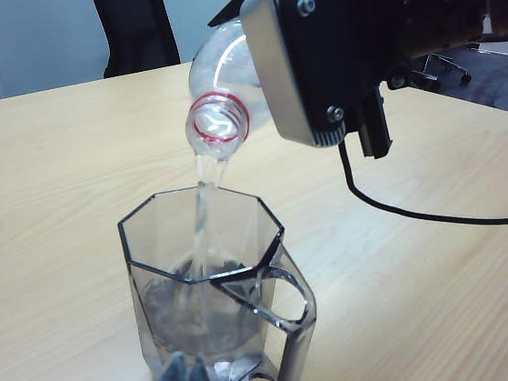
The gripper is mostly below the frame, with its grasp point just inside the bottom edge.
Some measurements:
Quick check: fingertips to the mug located at [203, 296], along the approach axis, how far? (Unit: inches)
About 2.8 inches.
